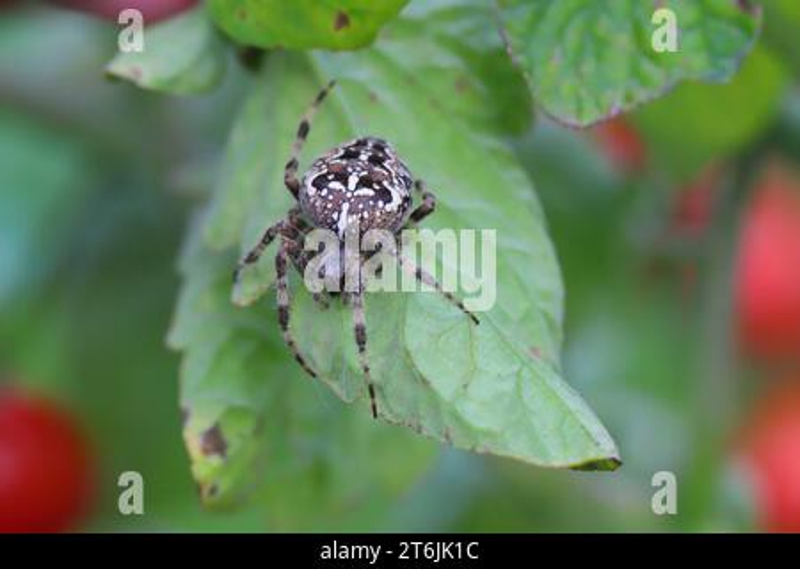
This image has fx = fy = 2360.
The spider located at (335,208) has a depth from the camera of 0.24m.
